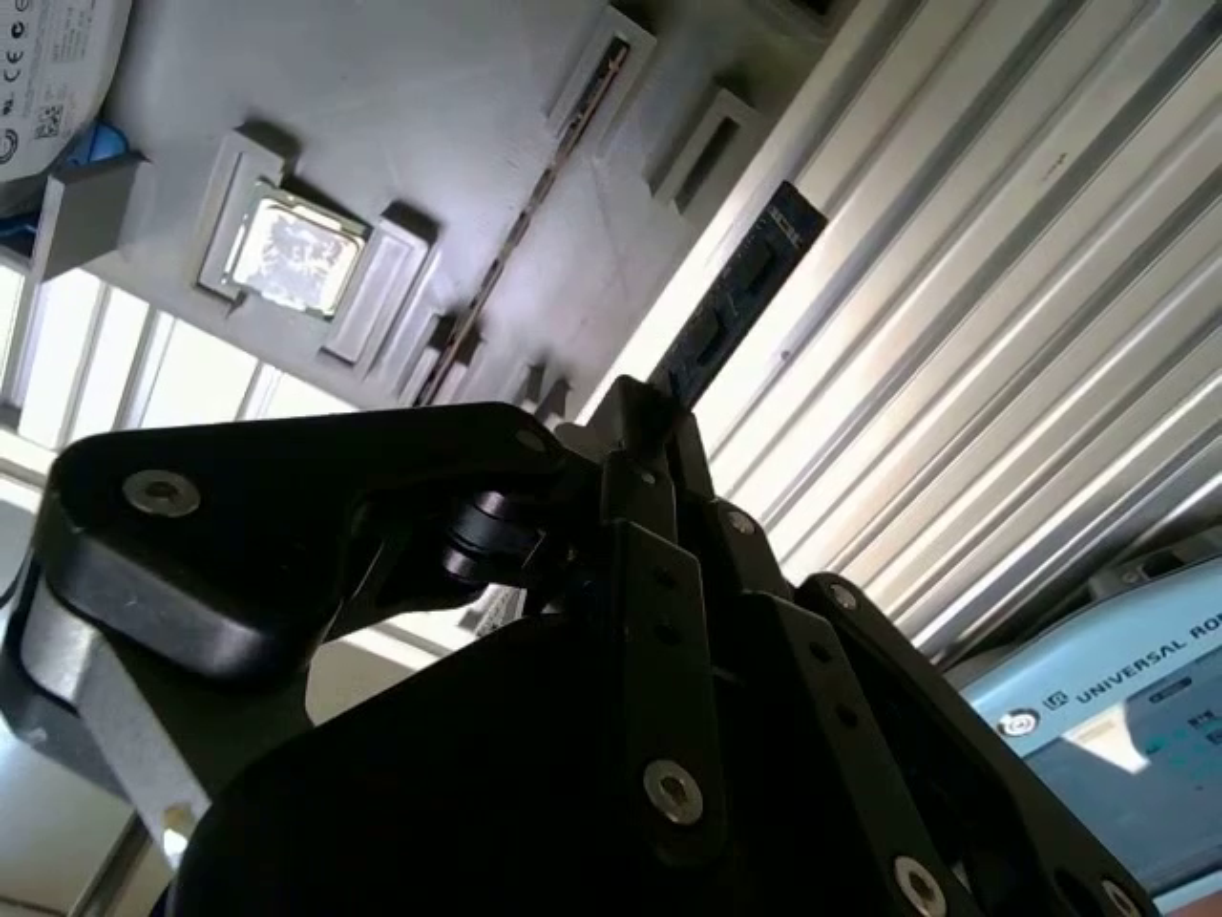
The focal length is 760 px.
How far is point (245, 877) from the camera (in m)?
0.05
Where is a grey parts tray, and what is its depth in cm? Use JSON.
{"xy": [442, 113], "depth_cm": 22.5}
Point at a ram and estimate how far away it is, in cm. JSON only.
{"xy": [737, 298], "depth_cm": 13.9}
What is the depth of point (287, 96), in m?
0.22
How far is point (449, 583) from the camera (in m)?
0.10
